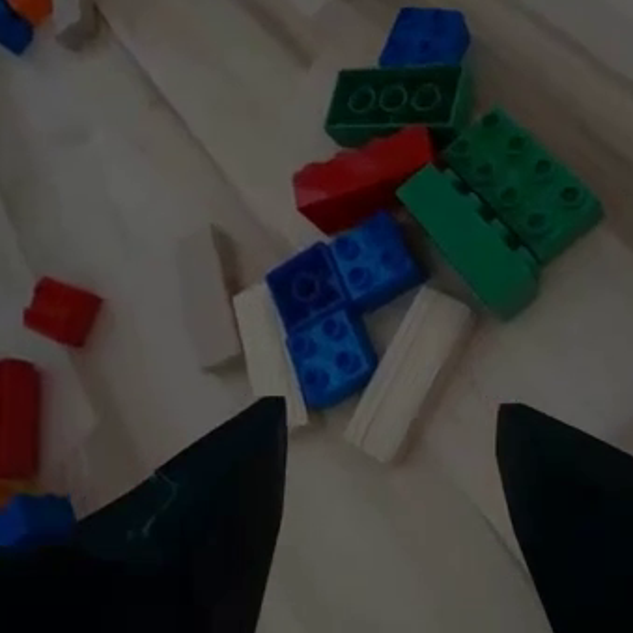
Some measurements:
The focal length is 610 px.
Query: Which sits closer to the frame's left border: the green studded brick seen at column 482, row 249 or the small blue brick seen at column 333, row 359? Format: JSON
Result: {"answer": "the small blue brick"}
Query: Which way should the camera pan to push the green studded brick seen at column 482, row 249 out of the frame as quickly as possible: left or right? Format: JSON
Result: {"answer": "left"}
